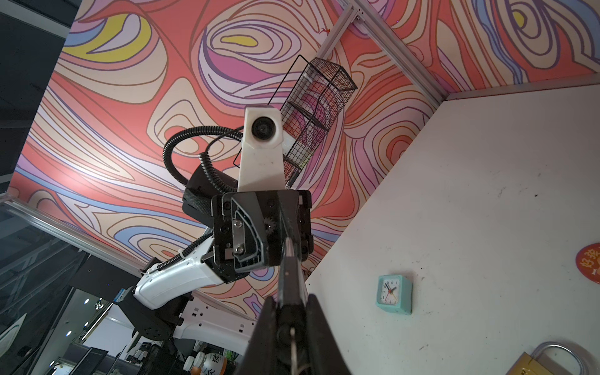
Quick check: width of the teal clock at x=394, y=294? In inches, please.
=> Somewhere near 2.5 in.
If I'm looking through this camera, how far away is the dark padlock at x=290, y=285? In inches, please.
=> Approximately 3.6 in.
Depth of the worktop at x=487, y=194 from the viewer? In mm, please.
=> I'd say 393 mm.
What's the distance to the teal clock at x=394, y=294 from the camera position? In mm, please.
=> About 413 mm.
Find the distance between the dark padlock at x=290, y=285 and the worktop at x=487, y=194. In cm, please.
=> My estimate is 48.0 cm.
